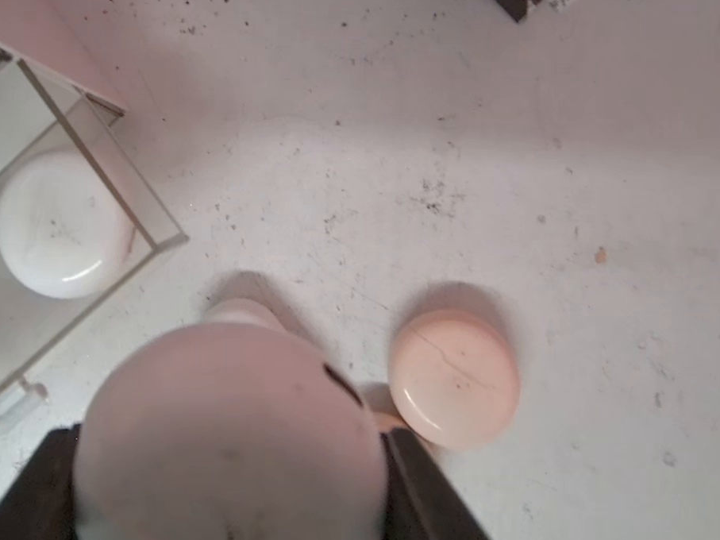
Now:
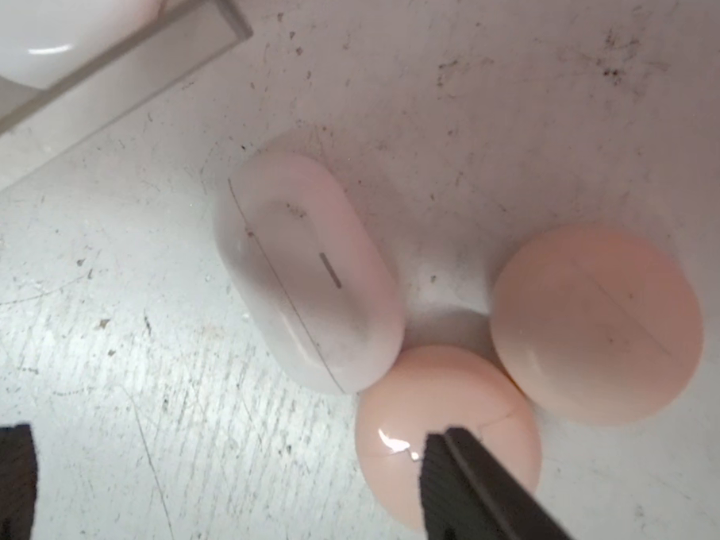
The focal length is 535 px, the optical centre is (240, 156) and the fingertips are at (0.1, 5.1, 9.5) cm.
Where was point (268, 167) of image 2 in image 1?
[224, 310]
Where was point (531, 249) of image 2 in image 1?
[402, 333]
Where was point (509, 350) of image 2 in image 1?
[403, 406]
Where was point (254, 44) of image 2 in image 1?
[203, 228]
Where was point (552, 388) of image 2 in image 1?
[437, 429]
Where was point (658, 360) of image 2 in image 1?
[491, 394]
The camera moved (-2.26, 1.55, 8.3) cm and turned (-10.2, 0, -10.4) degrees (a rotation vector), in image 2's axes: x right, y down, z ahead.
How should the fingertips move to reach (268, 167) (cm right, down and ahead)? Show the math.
In image 1: (224, 310)
Lens distortion: small
With the camera's turn undone = (224, 310) rotated by (10.2, 0, 10.4) degrees = (206, 206)
Disparity in x = 206 − 268 = -62 px
Pixels from centre = 206 − 240 = -34 px
Depth = (focal length × move right − pixels from centre × move ahead) / disparity = (535 × (-2.26) − (-34) × 8.3) / (-62) = (-1209.1 − (-282.2)) / (-62) = -926.9 / (-62) = 14.9 cm
Right of the camera = (x − centre x) × depth / focal length = (268 − 240) × 14.9 / 535 = 0.8 cm
Down from the camera = (y − centre y) × depth / focal length = (167 − 156) × 14.9 / 535 = 0.3 cm
From the fingertips = (right, down, depth) − fingertips = (0.8, 0.3, 14.9) − (0.1, 5.1, 9.5) = (0.7, -4.8, 5.4) cm
Is that point where the fingertips would close? no
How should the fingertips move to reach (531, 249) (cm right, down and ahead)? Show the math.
In image 1: (402, 333)
Lens distortion: small
With the camera's turn undone = (402, 333) rotated by (10.2, 0, 10.4) degrees = (370, 257)
Disparity in x = 370 − 531 = -161 px
Pixels from centre = 370 − 240 = 130 px
Depth = (focal length × move right − pixels from centre × move ahead) / disparity = (535 × (-2.26) − 130 × 8.3) / (-161) = (-1209.1 − 1079) / (-161) = -2288.1 / (-161) = 14.2 cm
Right of the camera ≈ 7.8 cm
Down from the camera ≈ 2.3 cm
From the fingertips = (right, down, depth) − fingertips = (7.8, 2.3, 14.2) − (0.1, 5.1, 9.5) = (7.7, -2.8, 4.7) cm
Is that point where the fingertips would close? no
